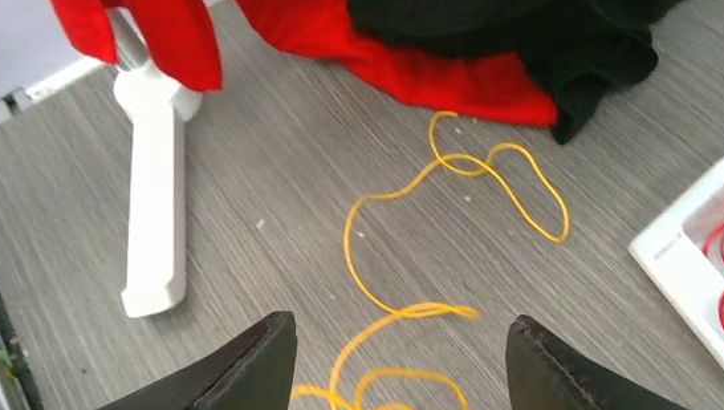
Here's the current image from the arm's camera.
How far into the scene is the white bin at (688, 280), counting from the camera? (Unit: mm) A rough figure will do.
=> about 280 millimeters
How far into the scene is the spot at pixel (28, 47), counting from the camera? (Unit: mm) A rough figure will do.
=> about 549 millimeters
How far into the scene is the spot at pixel (631, 41), counting from the camera? (Unit: mm) A rough figure will do.
=> about 385 millimeters
How far into the scene is the spot at pixel (623, 389), counting from the camera? (Unit: mm) A rough figure will do.
=> about 88 millimeters
How far into the scene is the spot at pixel (198, 67), counting from the camera? (Unit: mm) A rough figure will do.
=> about 316 millimeters
How far into the scene is the spot at pixel (187, 218), counting from the camera? (Unit: mm) A rough figure will do.
=> about 405 millimeters
